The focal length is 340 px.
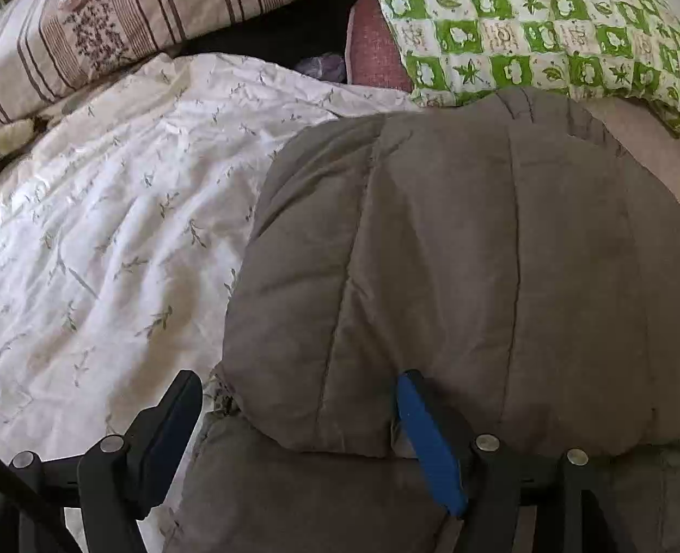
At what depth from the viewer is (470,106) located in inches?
8.63

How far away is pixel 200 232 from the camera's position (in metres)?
0.210

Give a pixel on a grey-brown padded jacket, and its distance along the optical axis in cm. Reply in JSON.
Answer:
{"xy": [466, 278], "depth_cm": 11.9}

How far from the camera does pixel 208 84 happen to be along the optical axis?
0.331m

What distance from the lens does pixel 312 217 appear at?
13.6cm

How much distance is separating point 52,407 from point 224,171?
21.4 centimetres

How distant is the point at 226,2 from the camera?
283mm

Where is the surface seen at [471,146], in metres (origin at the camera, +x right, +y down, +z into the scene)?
(0.068, -0.065, 0.152)

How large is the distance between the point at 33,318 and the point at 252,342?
0.583 feet

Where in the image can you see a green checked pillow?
(548, 22)

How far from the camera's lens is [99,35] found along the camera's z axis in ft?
0.794

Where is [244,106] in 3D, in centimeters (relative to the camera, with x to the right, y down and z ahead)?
(-9.6, -18.1, 31.2)

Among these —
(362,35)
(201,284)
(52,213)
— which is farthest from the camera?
(362,35)

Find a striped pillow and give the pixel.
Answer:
(112, 22)

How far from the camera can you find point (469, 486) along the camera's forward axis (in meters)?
0.061

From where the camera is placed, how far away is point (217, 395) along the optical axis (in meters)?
0.125

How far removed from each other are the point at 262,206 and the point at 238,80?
266 millimetres

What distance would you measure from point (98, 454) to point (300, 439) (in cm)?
6.5

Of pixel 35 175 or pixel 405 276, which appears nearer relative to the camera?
pixel 405 276

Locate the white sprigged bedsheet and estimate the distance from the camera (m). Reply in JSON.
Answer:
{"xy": [85, 250], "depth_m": 0.196}

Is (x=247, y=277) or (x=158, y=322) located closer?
(x=247, y=277)
